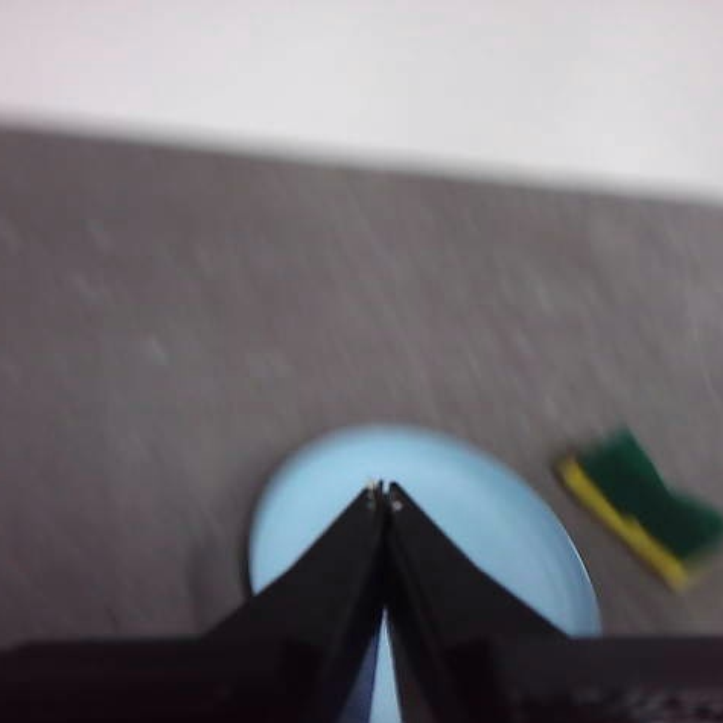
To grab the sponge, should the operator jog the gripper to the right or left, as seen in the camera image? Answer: right
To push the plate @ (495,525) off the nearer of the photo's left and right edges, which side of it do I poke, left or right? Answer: left
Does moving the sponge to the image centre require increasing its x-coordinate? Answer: no
